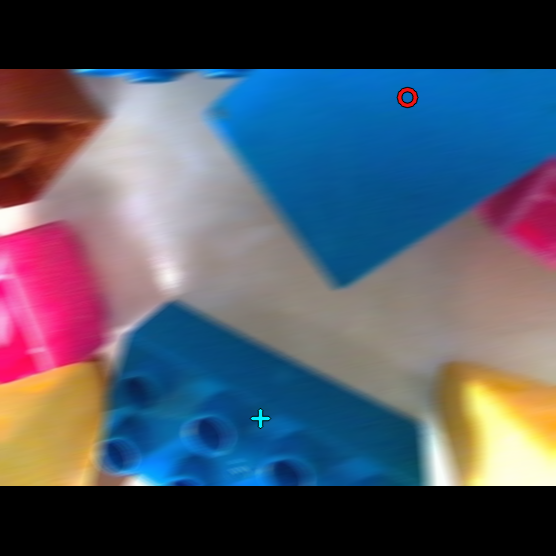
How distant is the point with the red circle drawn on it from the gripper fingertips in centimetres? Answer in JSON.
{"estimate_cm": 6.5}
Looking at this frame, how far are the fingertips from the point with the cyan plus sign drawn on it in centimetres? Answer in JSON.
{"estimate_cm": 0.9}
